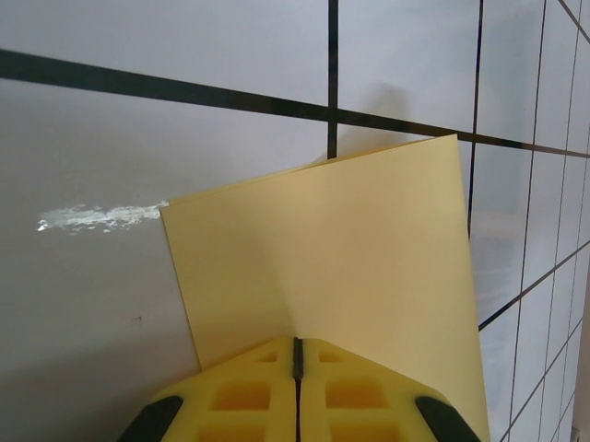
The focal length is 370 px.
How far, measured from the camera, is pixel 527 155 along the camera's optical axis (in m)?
0.229

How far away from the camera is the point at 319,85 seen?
0.310 ft

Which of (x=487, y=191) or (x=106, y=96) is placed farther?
(x=487, y=191)

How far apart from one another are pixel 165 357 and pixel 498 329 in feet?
0.707

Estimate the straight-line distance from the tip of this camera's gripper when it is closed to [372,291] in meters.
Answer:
0.035

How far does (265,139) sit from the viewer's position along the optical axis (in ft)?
0.276

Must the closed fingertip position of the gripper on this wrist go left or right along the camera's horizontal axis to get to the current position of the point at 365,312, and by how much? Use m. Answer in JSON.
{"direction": "right", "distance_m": 0.021}

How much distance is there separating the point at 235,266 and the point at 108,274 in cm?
2.7

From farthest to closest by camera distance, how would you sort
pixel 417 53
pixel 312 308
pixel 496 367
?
1. pixel 496 367
2. pixel 417 53
3. pixel 312 308

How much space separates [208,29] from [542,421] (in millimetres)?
437

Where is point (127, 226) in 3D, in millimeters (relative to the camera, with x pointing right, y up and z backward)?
(-30, -1, -65)

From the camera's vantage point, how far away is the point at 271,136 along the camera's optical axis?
0.085m

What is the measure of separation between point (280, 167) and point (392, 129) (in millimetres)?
51

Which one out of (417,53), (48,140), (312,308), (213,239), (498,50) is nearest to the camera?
(48,140)

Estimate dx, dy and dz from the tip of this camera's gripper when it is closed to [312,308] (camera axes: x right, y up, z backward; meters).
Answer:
(0.004, 0.011, -0.006)

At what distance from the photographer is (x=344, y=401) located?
0.073 metres

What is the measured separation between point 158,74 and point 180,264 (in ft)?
0.118

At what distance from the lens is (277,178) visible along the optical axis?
8.8 centimetres

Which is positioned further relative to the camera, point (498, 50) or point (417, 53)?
point (498, 50)

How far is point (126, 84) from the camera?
62 mm

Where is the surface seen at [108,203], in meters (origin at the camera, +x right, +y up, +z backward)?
(-0.032, 0.003, -0.062)

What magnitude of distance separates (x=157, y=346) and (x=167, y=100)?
0.047 metres

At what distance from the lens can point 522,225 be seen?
234 mm

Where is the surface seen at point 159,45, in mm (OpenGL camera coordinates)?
(-24, 32, -66)

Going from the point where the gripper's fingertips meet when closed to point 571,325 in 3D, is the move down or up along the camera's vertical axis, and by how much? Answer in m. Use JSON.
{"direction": "down", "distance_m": 0.081}

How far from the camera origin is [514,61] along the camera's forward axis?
196mm

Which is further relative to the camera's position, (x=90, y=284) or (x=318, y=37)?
(x=318, y=37)
